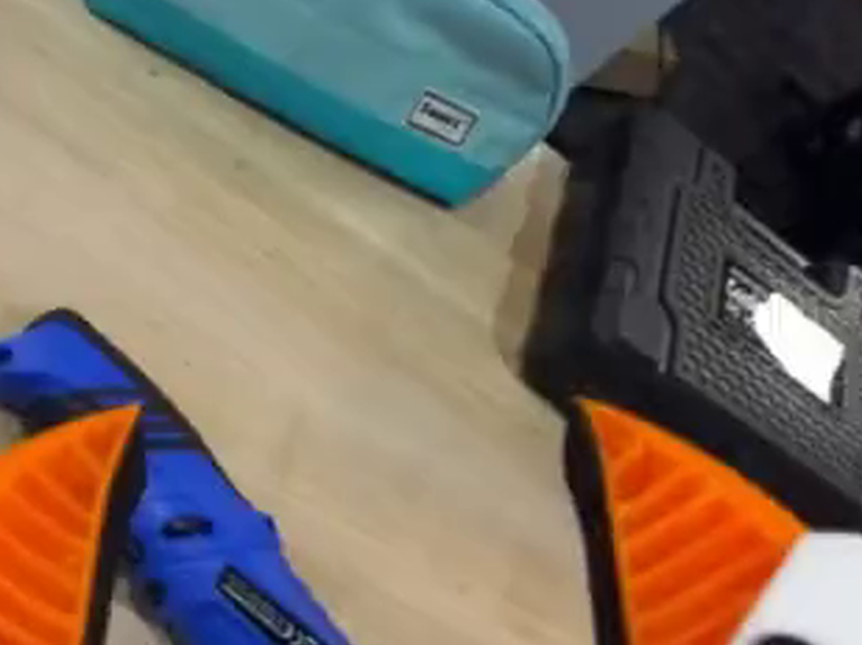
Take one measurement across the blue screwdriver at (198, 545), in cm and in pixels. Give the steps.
Actual span ≈ 4.8 cm
Edges: (136, 593), (252, 506)
Span in pixels = sqrt((252 - 136)^2 + (593 - 506)^2) = 145 px
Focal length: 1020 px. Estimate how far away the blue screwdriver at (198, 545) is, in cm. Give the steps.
Distance = focal length * actual span / span in pixels = 1020 * 4.8 / 145 = 33.8 cm
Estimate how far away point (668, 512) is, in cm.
14.8
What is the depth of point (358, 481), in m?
0.433
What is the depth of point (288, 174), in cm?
46.6
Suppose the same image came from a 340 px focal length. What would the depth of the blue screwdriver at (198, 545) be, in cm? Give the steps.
Distance = focal length * actual span / span in pixels = 340 * 4.8 / 145 = 11.3 cm
